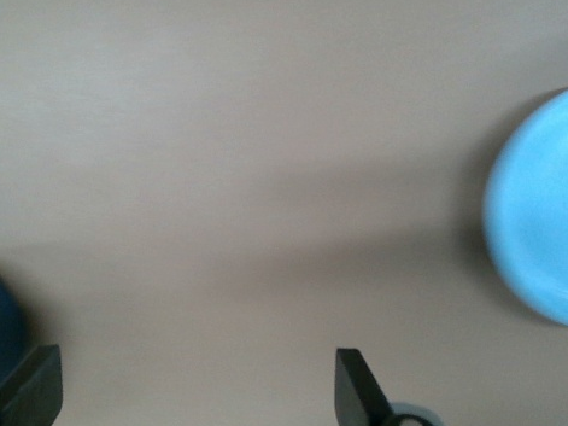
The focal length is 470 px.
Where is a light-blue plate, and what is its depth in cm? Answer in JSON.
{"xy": [550, 196], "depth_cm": 35.8}
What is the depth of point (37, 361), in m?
0.136
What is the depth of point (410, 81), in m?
0.371
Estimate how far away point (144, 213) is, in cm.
41.1
